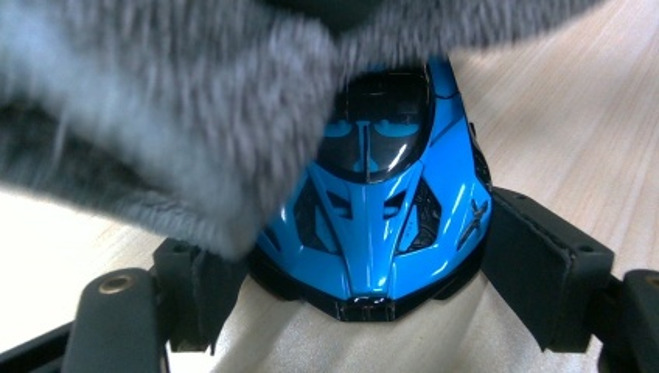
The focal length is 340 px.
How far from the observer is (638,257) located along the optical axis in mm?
106

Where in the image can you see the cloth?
(179, 117)

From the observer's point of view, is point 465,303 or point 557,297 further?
point 465,303

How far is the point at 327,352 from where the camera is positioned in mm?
94

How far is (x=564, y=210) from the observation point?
0.377ft

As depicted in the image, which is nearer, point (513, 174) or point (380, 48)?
point (380, 48)

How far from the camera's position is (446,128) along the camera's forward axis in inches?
3.54

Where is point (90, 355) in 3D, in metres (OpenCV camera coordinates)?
(-0.033, 0.023, 0.046)

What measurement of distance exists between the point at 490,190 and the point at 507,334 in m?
0.04

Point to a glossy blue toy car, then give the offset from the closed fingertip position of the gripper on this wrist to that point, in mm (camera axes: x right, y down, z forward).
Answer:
(381, 210), offset (3, -2, -32)

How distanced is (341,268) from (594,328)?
0.05 metres

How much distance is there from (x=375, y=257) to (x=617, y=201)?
0.10 meters

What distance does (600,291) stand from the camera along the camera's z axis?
0.204 feet

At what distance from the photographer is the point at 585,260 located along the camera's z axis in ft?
0.20

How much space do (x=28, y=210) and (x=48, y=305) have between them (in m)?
0.04

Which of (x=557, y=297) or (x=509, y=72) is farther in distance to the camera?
(x=509, y=72)

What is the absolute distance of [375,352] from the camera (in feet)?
0.31

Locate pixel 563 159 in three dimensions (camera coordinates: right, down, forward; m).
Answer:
(0.087, -0.010, 0.125)

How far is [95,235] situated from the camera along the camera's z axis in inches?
4.36
